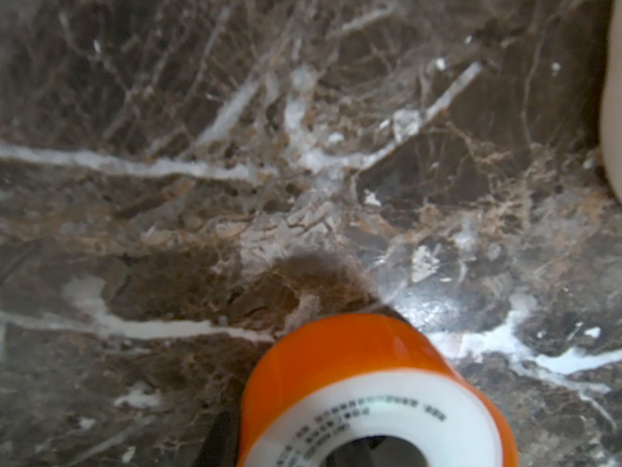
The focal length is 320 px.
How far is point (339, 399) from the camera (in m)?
0.07
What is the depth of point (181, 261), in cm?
8.9
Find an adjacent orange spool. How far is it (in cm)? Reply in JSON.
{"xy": [358, 360], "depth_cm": 7.6}
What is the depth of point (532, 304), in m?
0.11
